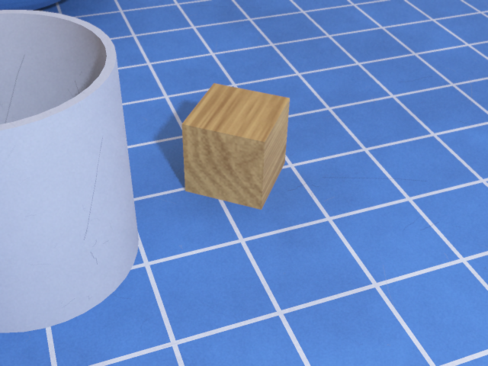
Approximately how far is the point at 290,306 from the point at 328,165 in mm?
87

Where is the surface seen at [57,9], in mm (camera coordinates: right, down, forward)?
(-125, -117, 418)

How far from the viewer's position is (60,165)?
18.0cm

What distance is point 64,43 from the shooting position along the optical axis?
22.4 cm

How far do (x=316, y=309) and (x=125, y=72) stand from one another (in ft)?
0.637

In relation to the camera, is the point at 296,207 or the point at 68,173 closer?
the point at 68,173

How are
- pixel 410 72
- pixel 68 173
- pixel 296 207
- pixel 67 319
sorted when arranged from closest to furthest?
pixel 68 173, pixel 67 319, pixel 296 207, pixel 410 72

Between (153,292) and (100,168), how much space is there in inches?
2.21

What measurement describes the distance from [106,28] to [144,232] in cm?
19.4

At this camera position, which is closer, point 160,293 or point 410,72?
point 160,293

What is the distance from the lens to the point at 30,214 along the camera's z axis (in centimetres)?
18.3

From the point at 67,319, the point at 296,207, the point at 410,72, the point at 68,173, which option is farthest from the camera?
the point at 410,72

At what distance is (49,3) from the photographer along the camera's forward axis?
15.71 inches

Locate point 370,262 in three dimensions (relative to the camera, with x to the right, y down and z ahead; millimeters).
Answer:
(49, 31, 240)

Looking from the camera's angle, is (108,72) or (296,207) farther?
(296,207)

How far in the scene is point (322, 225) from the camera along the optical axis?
25.6cm

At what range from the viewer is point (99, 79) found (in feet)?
0.607

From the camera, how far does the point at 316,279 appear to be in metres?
0.233

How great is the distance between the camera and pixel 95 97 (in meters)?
0.181

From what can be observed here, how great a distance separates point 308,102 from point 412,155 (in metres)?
0.065

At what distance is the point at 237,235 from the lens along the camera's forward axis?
0.250 meters

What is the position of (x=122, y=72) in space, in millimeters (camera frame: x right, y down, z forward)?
(-69, -63, 352)
